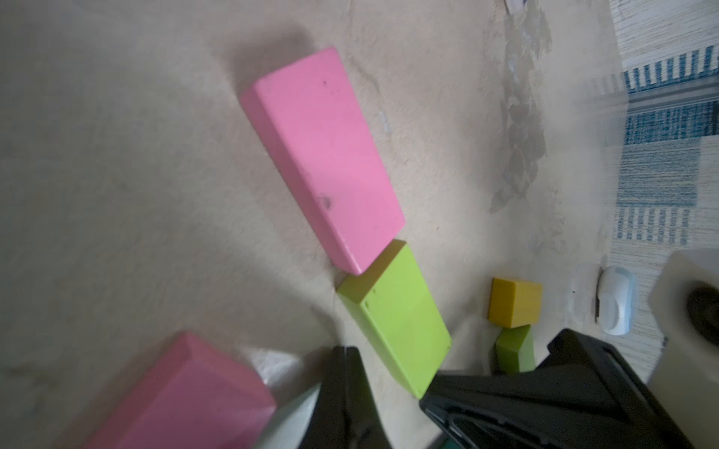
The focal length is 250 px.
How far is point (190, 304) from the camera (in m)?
0.062
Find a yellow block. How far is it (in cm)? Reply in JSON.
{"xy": [515, 304], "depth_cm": 16.1}
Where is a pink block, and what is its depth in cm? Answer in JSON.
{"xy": [300, 106], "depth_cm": 6.5}
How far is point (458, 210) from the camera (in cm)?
13.6
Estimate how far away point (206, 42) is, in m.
0.060
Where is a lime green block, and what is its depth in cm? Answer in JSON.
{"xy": [515, 345], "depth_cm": 17.0}
